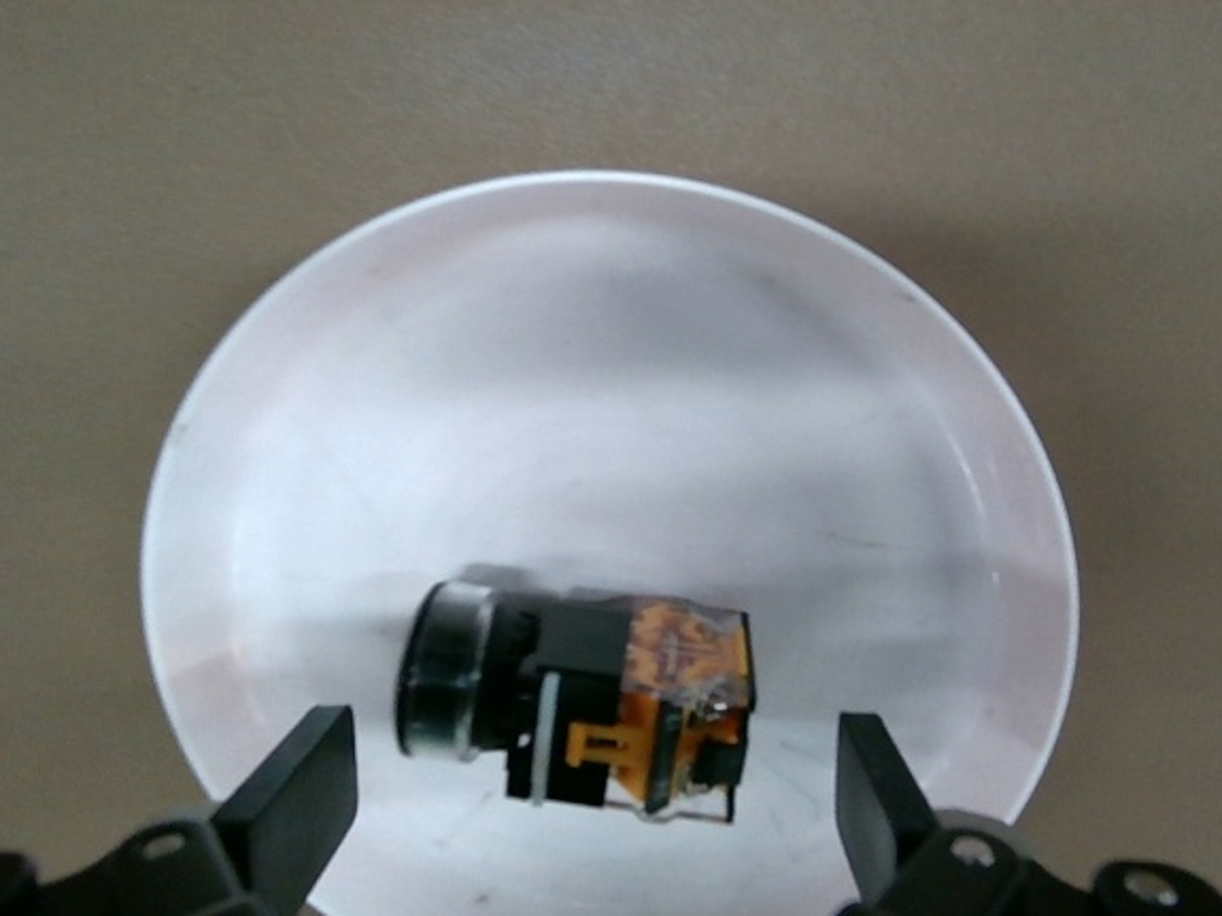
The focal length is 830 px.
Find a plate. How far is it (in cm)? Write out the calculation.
Position in the image: (613, 366)
Opposite edges: (141, 555), (1074, 555)
Apparent size = 1074 - 141 = 933 px
True size ≈ 18.2 cm
Distance = focal length · true size / apparent size = 830 · 18.2 / 933 = 16.2 cm
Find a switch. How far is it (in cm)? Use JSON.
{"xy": [613, 704], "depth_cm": 15.1}
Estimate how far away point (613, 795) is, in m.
0.171
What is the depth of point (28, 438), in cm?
17.9
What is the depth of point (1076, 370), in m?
0.165
